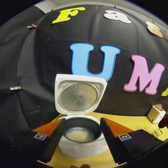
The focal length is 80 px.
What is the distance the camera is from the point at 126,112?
587 millimetres

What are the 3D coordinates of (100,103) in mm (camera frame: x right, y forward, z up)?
(139, 598, -183)

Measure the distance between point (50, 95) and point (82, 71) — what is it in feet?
1.34

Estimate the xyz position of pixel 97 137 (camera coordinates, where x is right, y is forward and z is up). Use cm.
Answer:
(6.5, 25.8, -27.8)

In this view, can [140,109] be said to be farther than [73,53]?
Yes

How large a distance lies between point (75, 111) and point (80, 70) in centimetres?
30.2

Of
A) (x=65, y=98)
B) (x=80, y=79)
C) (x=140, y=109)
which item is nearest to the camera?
(x=80, y=79)

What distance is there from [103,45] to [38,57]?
0.53 m

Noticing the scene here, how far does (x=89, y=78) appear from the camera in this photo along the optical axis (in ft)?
1.04

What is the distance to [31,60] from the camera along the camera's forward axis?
0.51 meters

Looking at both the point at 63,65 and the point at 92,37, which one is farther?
the point at 63,65

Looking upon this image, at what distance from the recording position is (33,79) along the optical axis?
0.57m

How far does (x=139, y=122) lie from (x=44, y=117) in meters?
0.97

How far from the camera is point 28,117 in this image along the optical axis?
54.1 cm

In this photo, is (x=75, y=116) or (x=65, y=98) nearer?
(x=65, y=98)

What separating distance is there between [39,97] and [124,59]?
0.79m

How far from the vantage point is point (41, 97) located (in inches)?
24.72

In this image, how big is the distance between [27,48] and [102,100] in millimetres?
850

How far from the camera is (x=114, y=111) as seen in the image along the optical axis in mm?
609

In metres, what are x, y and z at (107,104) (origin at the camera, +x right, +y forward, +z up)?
(0.199, 0.587, -0.193)

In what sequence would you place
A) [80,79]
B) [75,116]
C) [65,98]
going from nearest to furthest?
[80,79] < [65,98] < [75,116]

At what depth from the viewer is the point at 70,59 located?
48.5 centimetres

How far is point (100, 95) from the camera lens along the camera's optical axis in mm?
376
